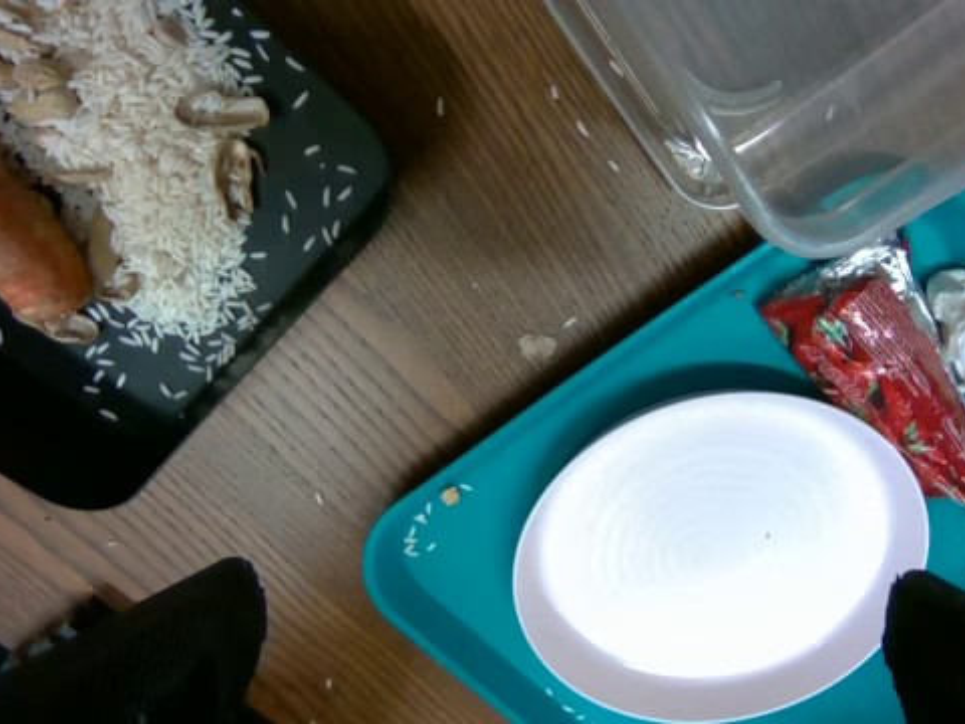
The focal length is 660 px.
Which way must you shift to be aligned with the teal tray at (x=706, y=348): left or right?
Right
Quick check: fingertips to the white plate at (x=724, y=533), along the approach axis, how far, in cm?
About 16.6 centimetres
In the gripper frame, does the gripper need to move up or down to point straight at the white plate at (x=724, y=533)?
Down
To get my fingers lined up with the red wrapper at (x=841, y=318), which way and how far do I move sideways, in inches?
3.8 inches right
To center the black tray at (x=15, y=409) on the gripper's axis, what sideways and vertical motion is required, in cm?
21.7 centimetres left, 5.4 centimetres down
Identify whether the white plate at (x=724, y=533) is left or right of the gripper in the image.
Right
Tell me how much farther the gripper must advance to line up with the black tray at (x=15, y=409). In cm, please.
About 14.5 centimetres
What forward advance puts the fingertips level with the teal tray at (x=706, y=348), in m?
About 0.174 metres
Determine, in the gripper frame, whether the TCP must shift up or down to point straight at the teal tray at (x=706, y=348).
Down
